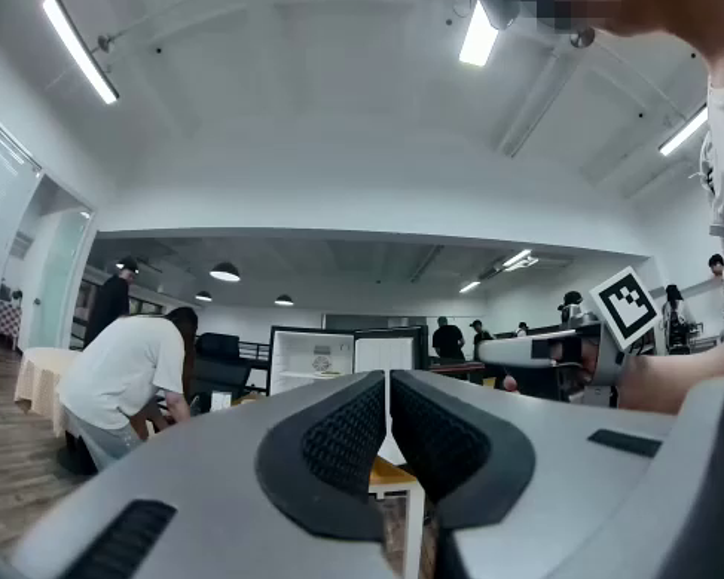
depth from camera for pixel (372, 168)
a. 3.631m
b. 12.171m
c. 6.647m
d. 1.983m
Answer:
d
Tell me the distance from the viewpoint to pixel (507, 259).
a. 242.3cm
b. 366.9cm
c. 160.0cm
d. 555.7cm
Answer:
b
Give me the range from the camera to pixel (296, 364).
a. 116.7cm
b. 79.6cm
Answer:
a
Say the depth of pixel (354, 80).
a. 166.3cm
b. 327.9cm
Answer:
a
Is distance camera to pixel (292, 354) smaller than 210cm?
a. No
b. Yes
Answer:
b
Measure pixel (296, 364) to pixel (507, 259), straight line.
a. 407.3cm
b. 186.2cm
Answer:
a
